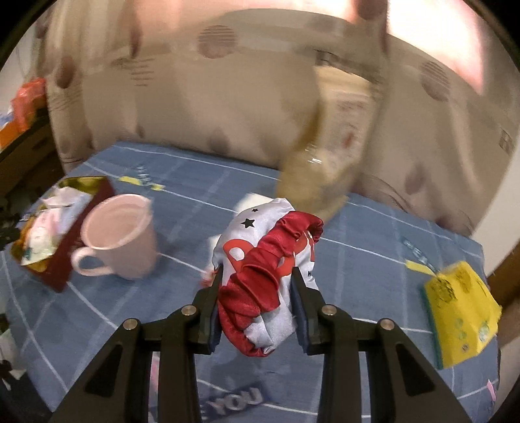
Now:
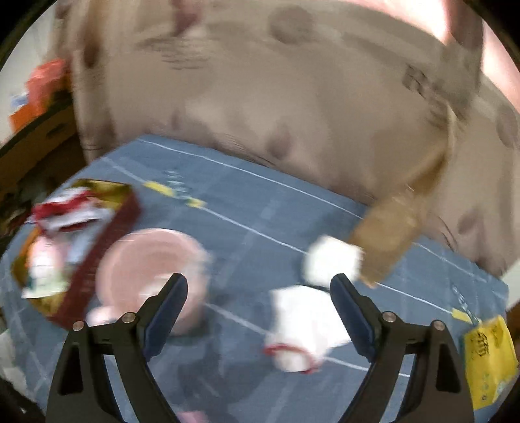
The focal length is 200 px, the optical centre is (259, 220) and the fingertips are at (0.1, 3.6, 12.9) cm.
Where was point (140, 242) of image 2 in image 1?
[109, 206]
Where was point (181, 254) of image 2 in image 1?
[139, 211]
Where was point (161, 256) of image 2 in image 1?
[126, 216]
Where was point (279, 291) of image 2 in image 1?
[215, 237]
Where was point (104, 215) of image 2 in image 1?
[84, 199]
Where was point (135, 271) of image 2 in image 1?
[105, 228]
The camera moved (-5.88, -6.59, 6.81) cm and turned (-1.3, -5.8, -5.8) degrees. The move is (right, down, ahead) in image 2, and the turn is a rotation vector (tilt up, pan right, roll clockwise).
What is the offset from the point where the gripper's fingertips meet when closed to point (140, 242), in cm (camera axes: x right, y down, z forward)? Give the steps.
In image 1: (109, 206)
Lens distortion: too large to triangulate
Depth by eye ≈ 16.9 cm
Right of the camera ≈ -11.5 cm
Down from the camera ≈ 2.1 cm
Offset = (right, down, depth) - fingertips = (-11.5, 2.1, 16.9) - (0.1, 3.6, 12.9) = (-11.6, -1.5, 4.0) cm
Would the fingertips close on that exact spot? no
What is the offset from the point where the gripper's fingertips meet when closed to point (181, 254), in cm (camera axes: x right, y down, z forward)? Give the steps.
In image 1: (139, 211)
Lens distortion: too large to triangulate
Depth by eye ≈ 18.2 cm
Right of the camera ≈ -7.5 cm
Down from the camera ≈ 3.3 cm
Offset = (right, down, depth) - fingertips = (-7.5, 3.3, 18.2) - (0.1, 3.6, 12.9) = (-7.6, -0.3, 5.3) cm
Would the fingertips close on that exact spot? no
